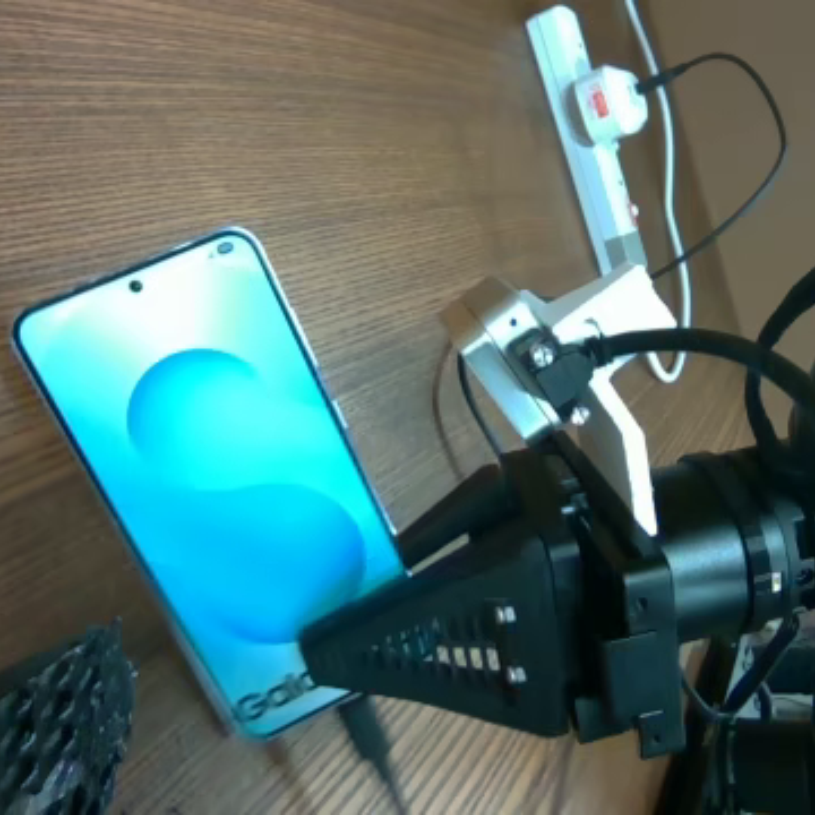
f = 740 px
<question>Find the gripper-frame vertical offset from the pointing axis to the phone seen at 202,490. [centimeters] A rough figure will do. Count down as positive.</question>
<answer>3</answer>
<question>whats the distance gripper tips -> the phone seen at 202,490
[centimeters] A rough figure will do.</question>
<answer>13</answer>
